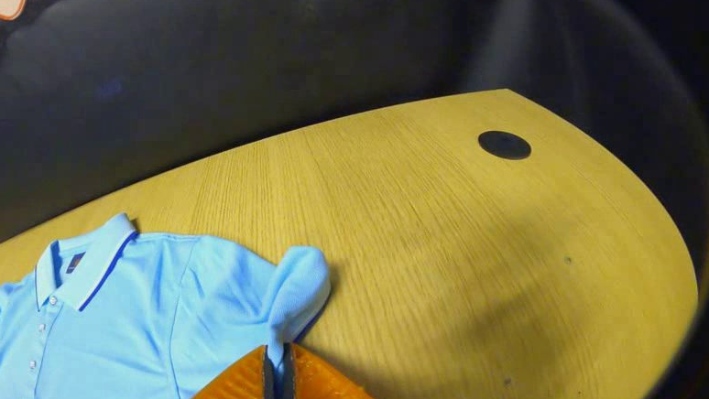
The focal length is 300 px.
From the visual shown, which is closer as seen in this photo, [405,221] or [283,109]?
[405,221]

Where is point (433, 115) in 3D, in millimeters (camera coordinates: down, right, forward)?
(-114, 101, 336)

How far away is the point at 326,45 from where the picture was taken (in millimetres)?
302

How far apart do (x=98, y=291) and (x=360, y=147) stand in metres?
0.300

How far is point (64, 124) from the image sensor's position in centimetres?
21.9

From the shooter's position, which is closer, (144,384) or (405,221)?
(144,384)

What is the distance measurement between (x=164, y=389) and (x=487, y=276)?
0.687 feet

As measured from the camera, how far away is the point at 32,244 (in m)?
0.246

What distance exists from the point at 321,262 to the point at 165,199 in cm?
22.2

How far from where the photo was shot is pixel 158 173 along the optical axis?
1.078 ft

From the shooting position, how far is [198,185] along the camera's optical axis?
0.929ft

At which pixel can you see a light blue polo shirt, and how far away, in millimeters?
(121, 342), 133 millimeters

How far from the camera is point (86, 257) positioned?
0.663ft

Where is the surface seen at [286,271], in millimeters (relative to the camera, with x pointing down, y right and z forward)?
(47, -38, 161)

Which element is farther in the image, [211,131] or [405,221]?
[211,131]

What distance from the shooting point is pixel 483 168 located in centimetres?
24.5

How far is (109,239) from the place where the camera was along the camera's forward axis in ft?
0.716

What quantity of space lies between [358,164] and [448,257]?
133 millimetres
